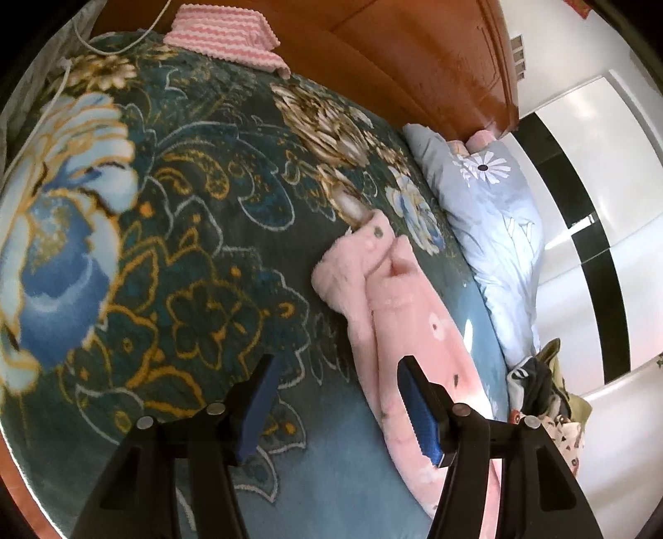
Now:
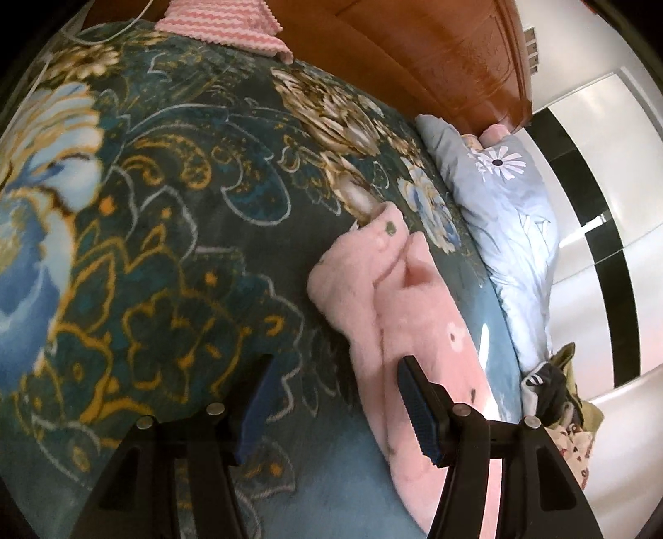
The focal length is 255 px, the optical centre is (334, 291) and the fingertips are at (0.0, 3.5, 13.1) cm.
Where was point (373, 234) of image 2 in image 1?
[363, 237]
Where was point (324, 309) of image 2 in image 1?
[326, 297]
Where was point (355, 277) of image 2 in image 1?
[350, 272]
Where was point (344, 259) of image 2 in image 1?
[341, 258]
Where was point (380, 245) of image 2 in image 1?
[369, 246]
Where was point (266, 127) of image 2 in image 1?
[270, 143]
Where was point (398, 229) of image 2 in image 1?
[384, 233]
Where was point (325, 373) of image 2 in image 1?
[327, 350]
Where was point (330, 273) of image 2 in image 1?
[330, 269]
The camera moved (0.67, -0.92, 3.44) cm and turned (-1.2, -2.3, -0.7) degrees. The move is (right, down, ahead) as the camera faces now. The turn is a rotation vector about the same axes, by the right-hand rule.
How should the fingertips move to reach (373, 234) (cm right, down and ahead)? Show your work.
Same point in image 1: (363, 237)
Lens distortion: small
Without the rotation = (363, 237) rotated by (1.2, 2.3, 0.7) degrees = (374, 232)
Parallax in y = 232 - 234 = -2 px, too small to triangulate
Depth by eye: about 15.9 cm
Right of the camera: about 2.5 cm
Down from the camera: about -3.7 cm
Offset = (right, down, depth) - fingertips = (2.5, -3.7, 15.9) - (0.0, 3.5, 13.1) = (2.5, -7.2, 2.8) cm
Between the fingers? no
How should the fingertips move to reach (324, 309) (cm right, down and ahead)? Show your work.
Same point in image 1: (326, 297)
Lens distortion: small
Without the rotation = (326, 297) rotated by (1.2, 2.3, 0.7) degrees = (336, 292)
Parallax in y = 292 - 309 = -17 px
Pixels from centre = 292 - 291 = 1 px
Depth = (focal length * move down - pixels from centre * move ahead) / parallax = (255 * (-0.92) - 1 * 3.44) / (-17) = (-234.6 - 3.44) / (-17) = -238.04 / (-17) = 14.0 cm
Right of the camera = (x - centre x) * depth / focal length = (324 - 334) * 14.0 / 255 = -0.5 cm
Down from the camera = (y - centre y) * depth / focal length = (309 - 291) * 14.0 / 255 = 1.0 cm
Offset = (right, down, depth) - fingertips = (-0.5, 1.0, 14.0) - (0.0, 3.5, 13.1) = (-0.5, -2.5, 0.9) cm
Between the fingers? no
